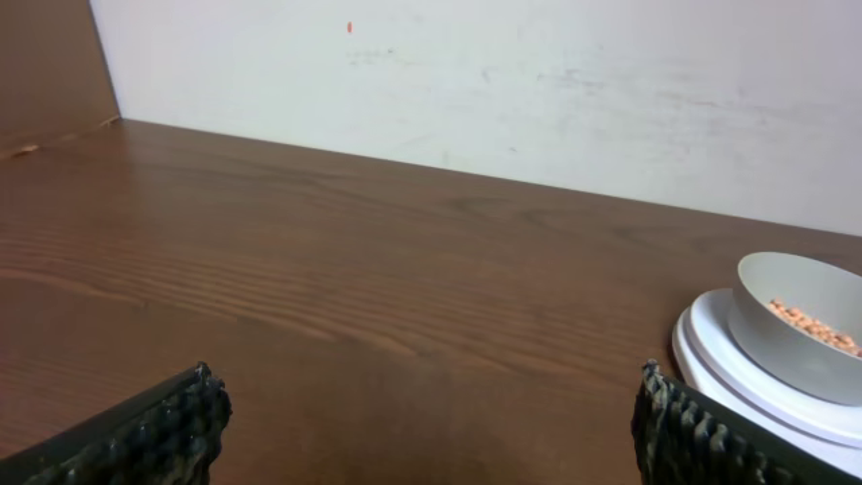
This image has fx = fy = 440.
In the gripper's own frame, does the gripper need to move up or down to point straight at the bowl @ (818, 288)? Down.
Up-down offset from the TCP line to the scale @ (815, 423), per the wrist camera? Down 146 millimetres.
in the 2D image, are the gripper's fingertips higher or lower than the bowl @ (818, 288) Lower.
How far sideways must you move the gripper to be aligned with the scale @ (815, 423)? Right 236 millimetres.
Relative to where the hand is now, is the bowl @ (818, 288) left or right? Right.
